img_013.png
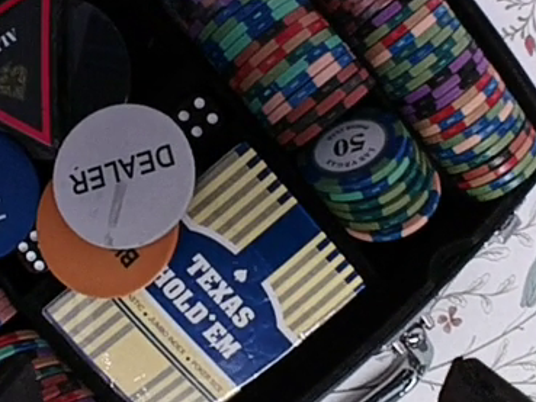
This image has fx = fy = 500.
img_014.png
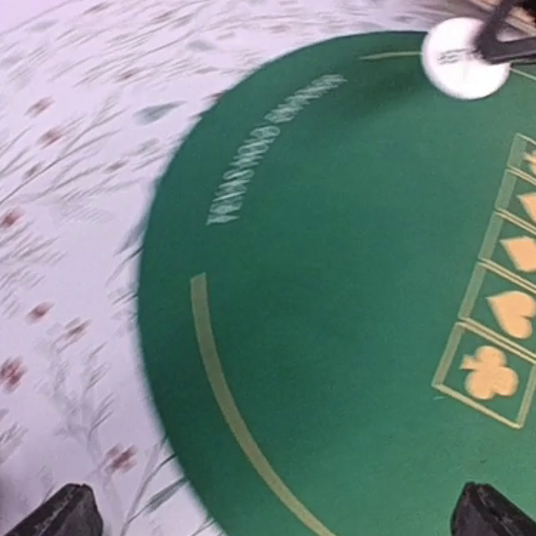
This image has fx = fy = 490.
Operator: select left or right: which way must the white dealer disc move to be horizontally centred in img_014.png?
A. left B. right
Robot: A
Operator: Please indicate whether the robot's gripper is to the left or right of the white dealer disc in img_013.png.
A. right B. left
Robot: A
